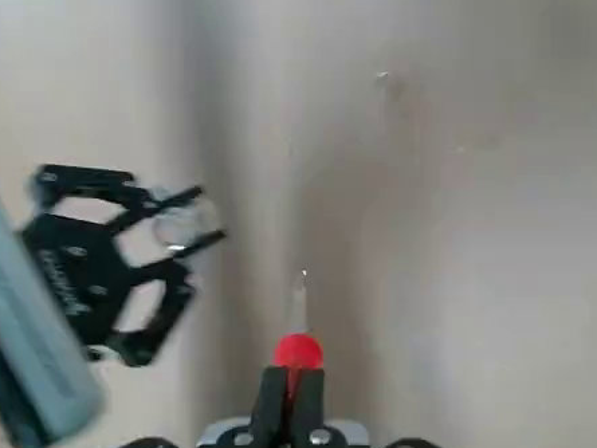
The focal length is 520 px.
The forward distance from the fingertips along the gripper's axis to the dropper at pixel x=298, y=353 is 0.7cm.
